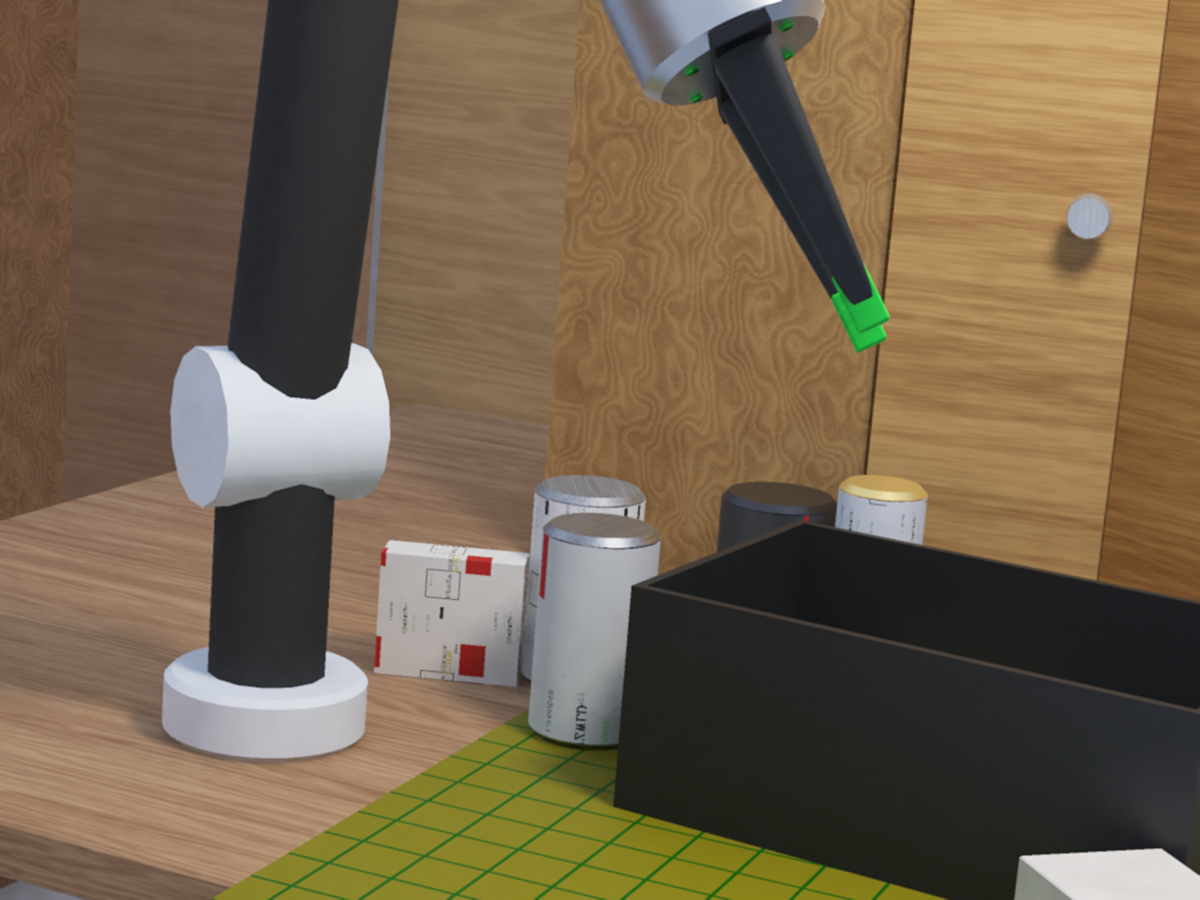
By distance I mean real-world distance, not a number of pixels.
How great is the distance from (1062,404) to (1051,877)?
48.0cm

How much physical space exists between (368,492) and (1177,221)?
68.6cm

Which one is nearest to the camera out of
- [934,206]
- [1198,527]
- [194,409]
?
[194,409]

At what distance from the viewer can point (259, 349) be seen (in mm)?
1278

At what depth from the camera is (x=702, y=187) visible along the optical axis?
162.2cm

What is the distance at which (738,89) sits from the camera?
0.841m

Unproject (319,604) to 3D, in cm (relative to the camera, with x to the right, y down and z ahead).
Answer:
(-15.2, 8.4, 132.9)

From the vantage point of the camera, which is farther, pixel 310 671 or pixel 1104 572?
pixel 1104 572

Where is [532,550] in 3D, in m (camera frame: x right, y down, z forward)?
(-0.040, 0.060, 1.465)

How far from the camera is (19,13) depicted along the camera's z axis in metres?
2.478

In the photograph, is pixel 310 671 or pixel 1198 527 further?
pixel 1198 527

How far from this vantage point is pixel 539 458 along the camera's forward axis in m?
2.101

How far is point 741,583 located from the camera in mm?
1360

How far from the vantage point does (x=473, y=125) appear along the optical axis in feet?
15.378

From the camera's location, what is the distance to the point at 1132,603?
132.8cm

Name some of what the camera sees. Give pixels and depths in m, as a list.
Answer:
- box (451, 613): 1.464 m

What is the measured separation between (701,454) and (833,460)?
0.110 metres

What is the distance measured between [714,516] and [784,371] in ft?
0.385
